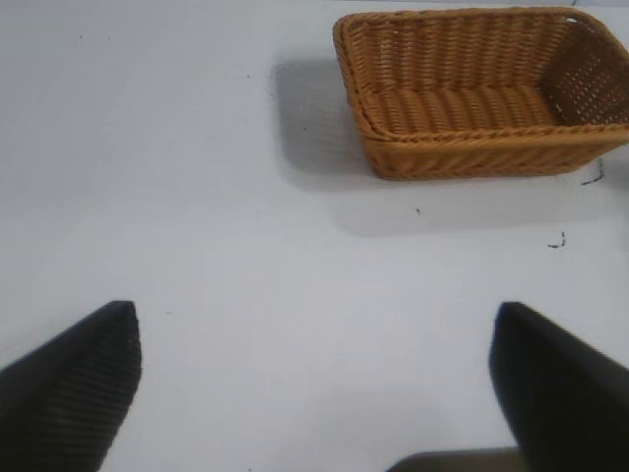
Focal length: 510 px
**What's the depth to the spot at (334, 427) in metres?**
0.315 m

**Verify: the spot at (47, 147) has smaller depth from the camera than the spot at (112, 405).**
No

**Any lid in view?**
No

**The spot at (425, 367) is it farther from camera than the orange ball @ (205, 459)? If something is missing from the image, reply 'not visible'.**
not visible

**How far is the basket @ (472, 157) from where the picture was taken in metres? If something is missing from the image, reply 'not visible'.**
0.400 m

